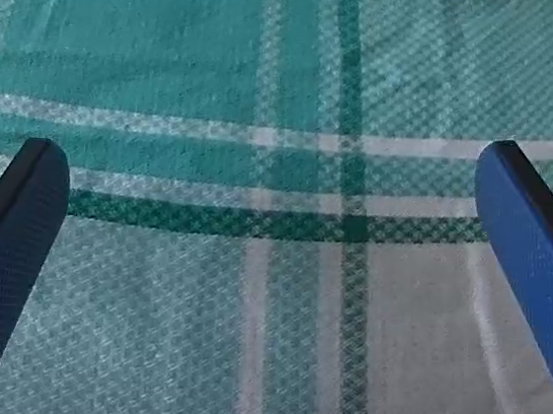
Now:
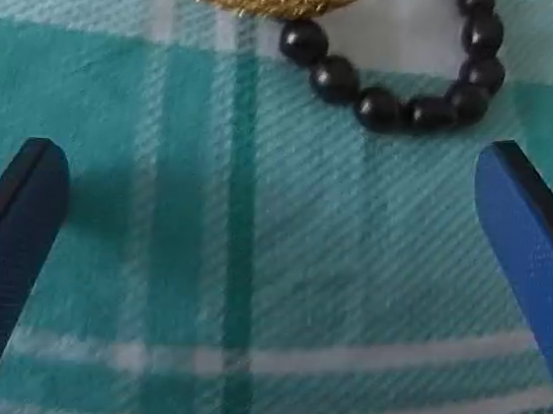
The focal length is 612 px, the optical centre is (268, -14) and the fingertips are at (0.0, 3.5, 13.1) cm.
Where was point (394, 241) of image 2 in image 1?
[472, 59]
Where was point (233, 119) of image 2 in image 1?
out of view
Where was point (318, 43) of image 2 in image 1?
out of view
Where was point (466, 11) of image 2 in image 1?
out of view
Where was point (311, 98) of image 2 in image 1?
out of view
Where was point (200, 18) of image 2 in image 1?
out of view
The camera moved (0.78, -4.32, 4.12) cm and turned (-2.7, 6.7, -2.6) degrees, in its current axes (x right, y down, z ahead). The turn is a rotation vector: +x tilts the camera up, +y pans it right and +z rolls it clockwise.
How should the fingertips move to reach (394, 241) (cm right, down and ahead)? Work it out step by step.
Match in image 1: (472, 59)
Lens distortion: too large to triangulate
Estimated depth ≈ 12.9 cm
Right of the camera ≈ 2.9 cm
Down from the camera ≈ 5.8 cm
From the fingertips = (right, down, depth) − fingertips = (2.9, 5.8, 12.9) − (0.0, 3.5, 13.1) = (2.9, 2.3, -0.2) cm
Between the fingers? no
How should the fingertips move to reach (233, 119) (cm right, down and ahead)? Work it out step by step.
Match in image 1: out of view, so can't triangulate
Estimated depth ≈ 13.8 cm
Right of the camera = (x − centre x) × depth ÷ focal length = (233 − 268) × 13.8 ÷ 612 = -0.8 cm
Down from the camera = (y − centre y) × depth ÷ focal length = (119 − (-14)) × 13.8 ÷ 612 = 3.0 cm
From the fingertips = (right, down, depth) − fingertips = (-0.8, 3.0, 13.8) − (0.0, 3.5, 13.1) = (-0.8, -0.5, 0.7) cm
Between the fingers? maybe
